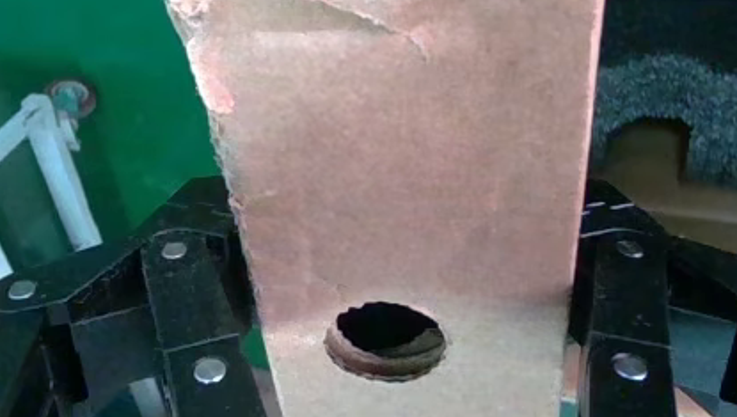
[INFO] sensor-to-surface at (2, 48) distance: 159.4 cm
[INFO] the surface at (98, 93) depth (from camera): 158.7 cm
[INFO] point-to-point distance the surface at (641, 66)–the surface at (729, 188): 9.3 cm
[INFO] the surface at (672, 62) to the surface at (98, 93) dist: 141.6 cm
